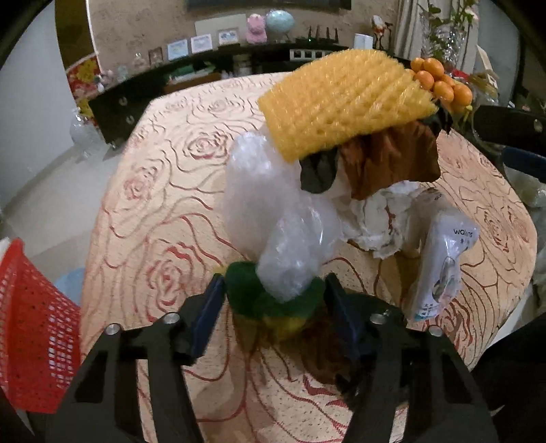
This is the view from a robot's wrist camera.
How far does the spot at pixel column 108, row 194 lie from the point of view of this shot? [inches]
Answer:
Depth: 8.1 in.
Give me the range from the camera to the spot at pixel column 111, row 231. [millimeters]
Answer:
Roughly 170 mm from the viewpoint.
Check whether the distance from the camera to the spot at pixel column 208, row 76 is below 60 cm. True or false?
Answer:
false
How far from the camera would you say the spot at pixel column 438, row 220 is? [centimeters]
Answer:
Close to 9.2 cm.
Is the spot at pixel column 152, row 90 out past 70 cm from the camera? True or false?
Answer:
true
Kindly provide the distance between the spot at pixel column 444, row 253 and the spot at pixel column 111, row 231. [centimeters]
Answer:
It's about 27.4 cm.
